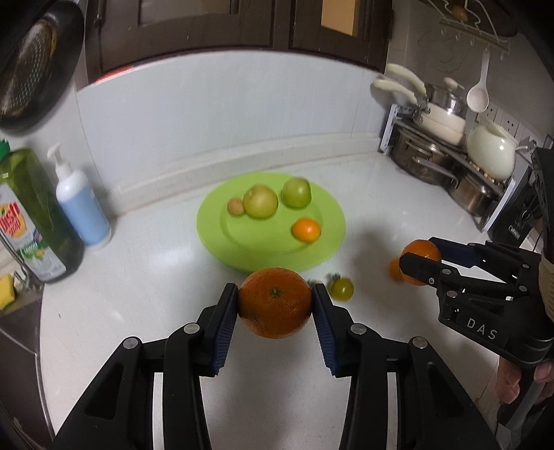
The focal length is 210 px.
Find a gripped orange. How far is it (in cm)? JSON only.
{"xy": [275, 306], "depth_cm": 9.8}
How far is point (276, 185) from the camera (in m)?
0.38
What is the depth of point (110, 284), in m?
0.23
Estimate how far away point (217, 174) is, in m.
0.39
